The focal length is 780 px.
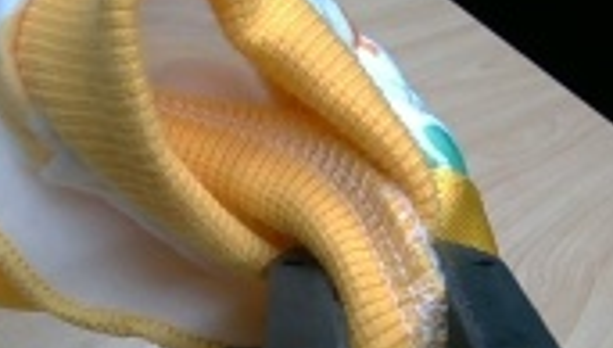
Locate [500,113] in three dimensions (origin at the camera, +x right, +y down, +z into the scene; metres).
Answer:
(0.120, -0.037, 0.492)

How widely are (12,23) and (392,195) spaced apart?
0.170 feet

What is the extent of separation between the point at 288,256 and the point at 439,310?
0.067 ft

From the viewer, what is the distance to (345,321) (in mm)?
89

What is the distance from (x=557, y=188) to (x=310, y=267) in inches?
15.05

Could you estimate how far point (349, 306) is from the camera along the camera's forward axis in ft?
0.300

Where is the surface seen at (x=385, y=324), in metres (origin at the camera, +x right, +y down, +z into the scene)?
(0.009, 0.018, 0.090)

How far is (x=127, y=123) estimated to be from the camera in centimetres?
9.2

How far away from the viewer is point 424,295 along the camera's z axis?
0.307 ft

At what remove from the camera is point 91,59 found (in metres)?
0.092

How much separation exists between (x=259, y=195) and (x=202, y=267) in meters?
0.016

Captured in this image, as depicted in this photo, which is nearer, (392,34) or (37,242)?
(37,242)

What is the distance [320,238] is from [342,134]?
14 millimetres

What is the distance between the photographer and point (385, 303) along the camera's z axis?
0.092m

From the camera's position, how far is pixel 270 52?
9.6 centimetres

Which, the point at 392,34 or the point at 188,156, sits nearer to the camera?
the point at 188,156

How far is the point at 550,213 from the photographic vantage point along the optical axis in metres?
0.433

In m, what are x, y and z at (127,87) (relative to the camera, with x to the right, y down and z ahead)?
(-0.020, -0.010, 0.090)

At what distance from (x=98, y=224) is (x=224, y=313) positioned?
22 millimetres

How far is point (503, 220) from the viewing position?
0.417 m
